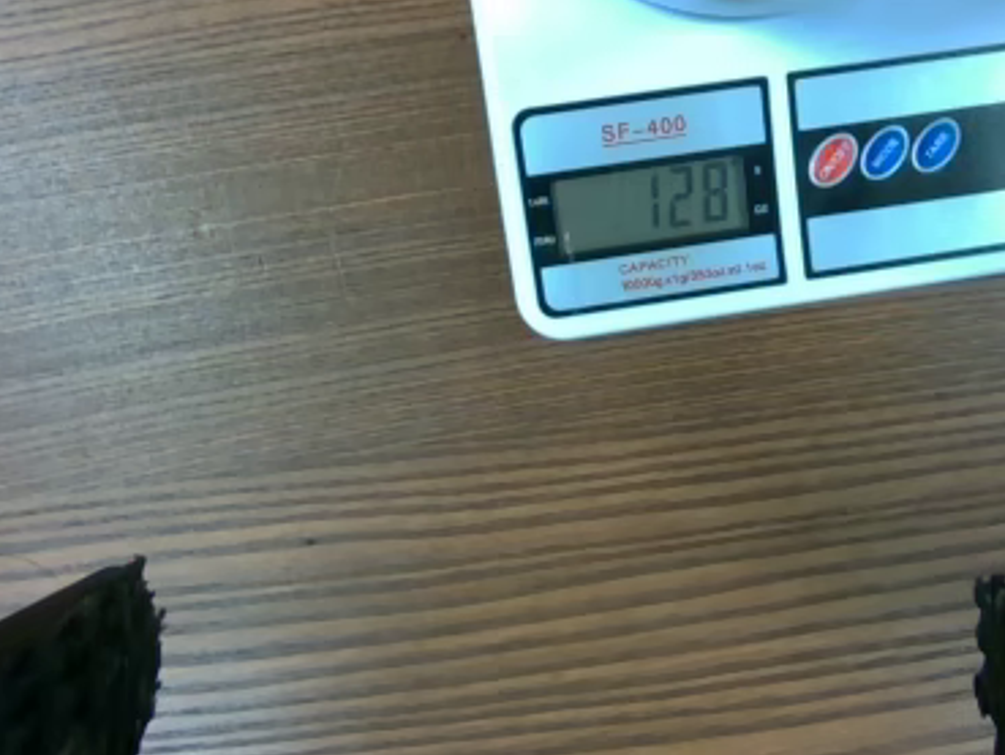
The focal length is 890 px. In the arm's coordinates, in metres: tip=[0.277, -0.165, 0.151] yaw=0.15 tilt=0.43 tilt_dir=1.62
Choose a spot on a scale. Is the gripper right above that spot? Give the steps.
Scale: at (911, 227)
Where the gripper would land: (558, 409)
Gap right in the picture ≈ 0.096 m
Gap up in the picture ≈ 0.053 m
Picture right, in the arm's axes = (cos(yaw), sin(yaw)) = (cos(0.15), sin(0.15)) = (0.989, 0.149)
Picture up, in the arm's axes = (-sin(yaw), cos(yaw)) = (-0.149, 0.989)
Move = gap right × picture right + gap up × picture up = 0.096 × (0.989, 0.149) + 0.053 × (-0.149, 0.989) = (0.087, 0.067) m
New position = tip + move = (0.277, -0.165) + (0.087, 0.067) = (0.364, -0.098) m
Length of the move = √(0.087² + 0.067²) = 0.110 m
Lined up (within 0.02 m)? 0.110 ≥ 0.02, so no
